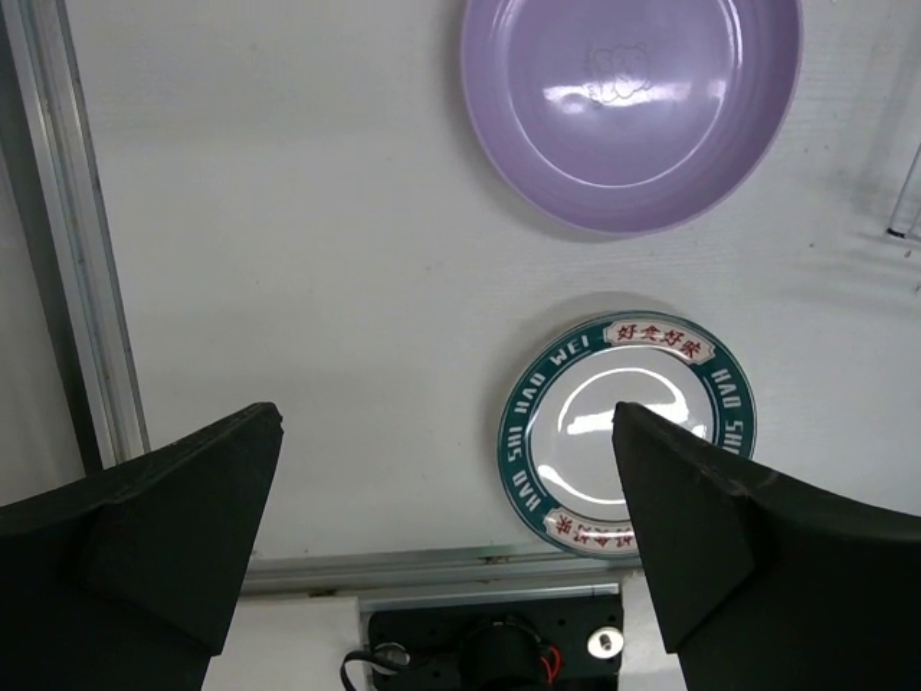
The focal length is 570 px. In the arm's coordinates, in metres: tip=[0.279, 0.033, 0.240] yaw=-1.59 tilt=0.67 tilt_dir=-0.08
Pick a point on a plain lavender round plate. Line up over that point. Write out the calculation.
Plain lavender round plate: at (625, 114)
Spot straight below the gripper: (438, 303)
Error right in the picture ≈ 0.117 m
Error up in the picture ≈ 0.117 m
Picture right, in the arm's axes = (cos(yaw), sin(yaw)) = (cos(-1.59), sin(-1.59)) = (-0.019, -1.000)
Picture up, in the arm's axes = (-sin(yaw), cos(yaw)) = (1.000, -0.019)
Move = error right * picture right + error up * picture up = 0.117 * (-0.019, -1.000) + 0.117 * (1.000, -0.019) = (0.115, -0.119) m
New position = tip + move = (0.279, 0.033) + (0.115, -0.119) = (0.394, -0.086) m
Distance to move = sqrt(0.115^2 + (-0.119)^2) = 0.165 m
Already lined up (within 0.02 m)? 0.165 >= 0.02, so no
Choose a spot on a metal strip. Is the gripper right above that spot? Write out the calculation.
Metal strip: at (36, 22)
Spot straight below the gripper: (438, 303)
Error right in the picture ≈ -0.232 m
Error up in the picture ≈ 0.169 m
Picture right, in the arm's axes = (cos(yaw), sin(yaw)) = (cos(-1.59), sin(-1.59)) = (-0.019, -1.000)
Picture up, in the arm's axes = (-sin(yaw), cos(yaw)) = (1.000, -0.019)
Move = error right * picture right + error up * picture up = -0.232 * (-0.019, -1.000) + 0.169 * (1.000, -0.019) = (0.173, 0.229) m
New position = tip + move = (0.279, 0.033) + (0.173, 0.229) = (0.452, 0.262) m
Distance to move = sqrt(0.173^2 + 0.229^2) = 0.287 m
Lined up (within 0.02 m)? 0.287 >= 0.02, so no
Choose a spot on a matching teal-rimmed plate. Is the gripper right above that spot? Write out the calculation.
Matching teal-rimmed plate: at (656, 360)
Spot straight below the gripper: (438, 303)
Error right in the picture ≈ 0.147 m
Error up in the picture ≈ -0.039 m
Picture right, in the arm's axes = (cos(yaw), sin(yaw)) = (cos(-1.59), sin(-1.59)) = (-0.019, -1.000)
Picture up, in the arm's axes = (-sin(yaw), cos(yaw)) = (1.000, -0.019)
Move = error right * picture right + error up * picture up = 0.147 * (-0.019, -1.000) + (-0.039) * (1.000, -0.019) = (-0.042, -0.146) m
New position = tip + move = (0.279, 0.033) + (-0.042, -0.146) = (0.237, -0.113) m
Distance to move = sqrt((-0.042)^2 + (-0.146)^2) = 0.152 m
Lined up (within 0.02 m)? 0.152 >= 0.02, so no
